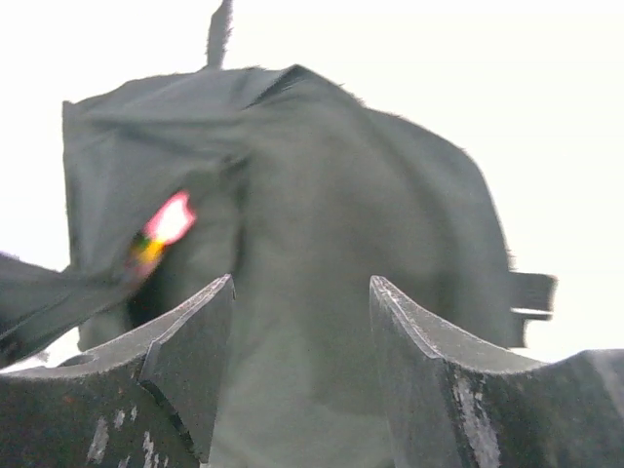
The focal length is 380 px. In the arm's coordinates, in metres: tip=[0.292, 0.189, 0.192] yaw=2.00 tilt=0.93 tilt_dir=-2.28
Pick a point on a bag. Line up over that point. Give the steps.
Bag: pixel (322, 195)
Spot straight below the gripper: (394, 256)
Error right in the picture ≈ -0.049 m
Error up in the picture ≈ 0.041 m
Picture right, in the arm's axes = (cos(yaw), sin(yaw)) = (cos(2.00), sin(2.00)) = (-0.416, 0.909)
Picture up, in the arm's axes = (-sin(yaw), cos(yaw)) = (-0.909, -0.416)
Move = error right · picture right + error up · picture up = -0.049 · (-0.416, 0.909) + 0.041 · (-0.909, -0.416) = (-0.017, -0.062) m
Goal = tip + move = (0.292, 0.189) + (-0.017, -0.062) = (0.275, 0.127) m
Distance to move = √((-0.017)² + (-0.062)²) = 0.064 m
Lined up before moving (within 0.02 m)? 0.064 ≥ 0.02, so no
